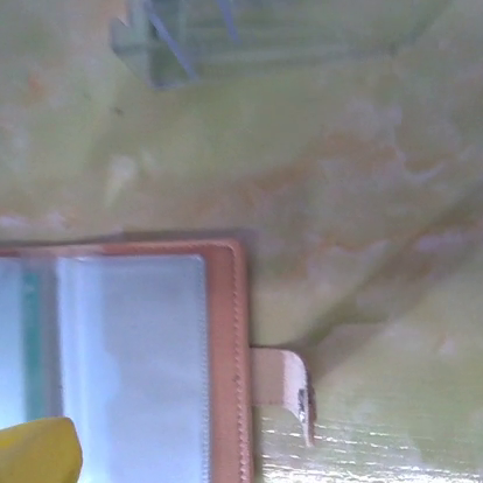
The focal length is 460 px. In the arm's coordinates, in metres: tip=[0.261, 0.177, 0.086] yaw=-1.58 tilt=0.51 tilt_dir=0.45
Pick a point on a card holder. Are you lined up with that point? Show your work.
Card holder: pixel (119, 336)
Where the gripper would land: (349, 357)
Error right in the picture ≈ -0.091 m
Error up in the picture ≈ 0.007 m
Picture right, in the arm's axes = (cos(yaw), sin(yaw)) = (cos(-1.58), sin(-1.58)) = (-0.009, -1.000)
Picture up, in the arm's axes = (-sin(yaw), cos(yaw)) = (1.000, -0.009)
Move = error right × picture right + error up × picture up = -0.091 × (-0.009, -1.000) + 0.007 × (1.000, -0.009) = (0.008, 0.091) m
Goal = tip + move = (0.261, 0.177) + (0.008, 0.091) = (0.269, 0.268) m
Distance to move = √(0.008² + 0.091²) = 0.091 m
Lined up (within 0.02 m)? 0.091 ≥ 0.02, so no
